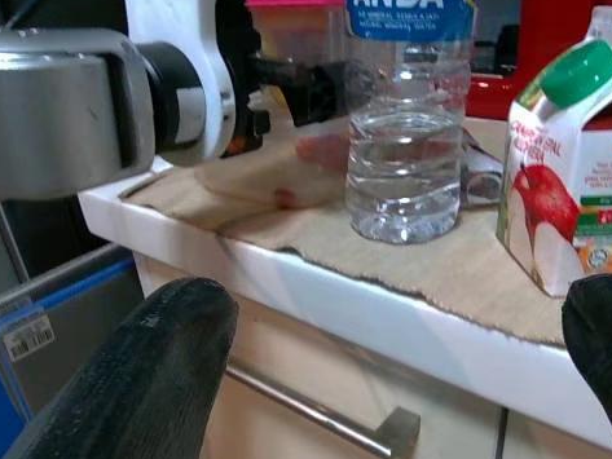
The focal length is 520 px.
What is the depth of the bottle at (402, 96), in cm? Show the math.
Real size ≈ 5.7 cm
Opposite edges: (347, 96), (465, 96)
Size in the image = 465 - 347 = 118 px
Depth = focal length × real size / size in the image = 520 × 5.7 / 118 = 25.1 cm
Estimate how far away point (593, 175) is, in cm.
19.1
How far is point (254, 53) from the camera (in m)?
0.250
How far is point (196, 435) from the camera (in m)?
0.082
